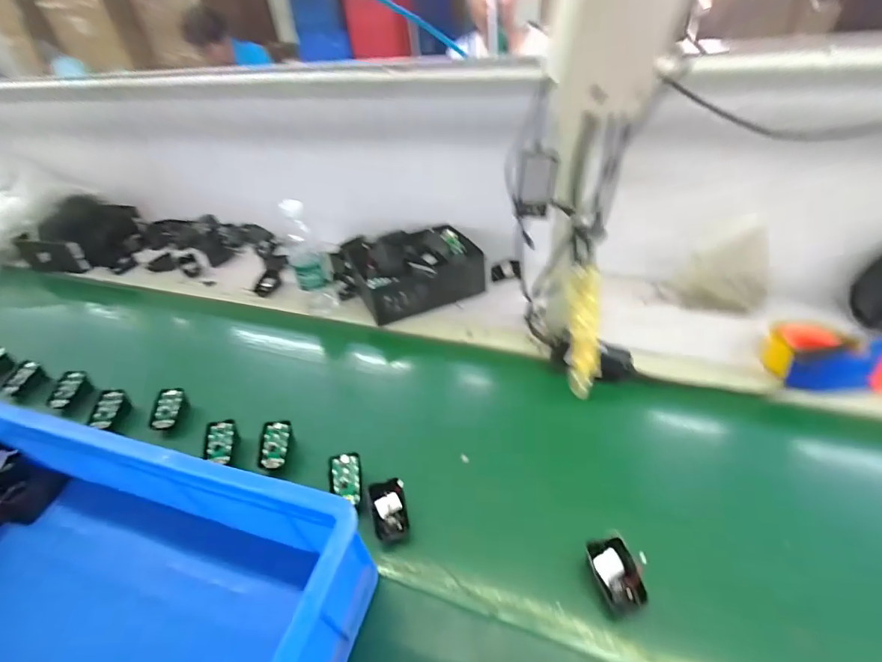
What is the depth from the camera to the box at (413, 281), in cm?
89.7
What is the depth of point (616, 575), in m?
0.44
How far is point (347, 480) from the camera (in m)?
0.55
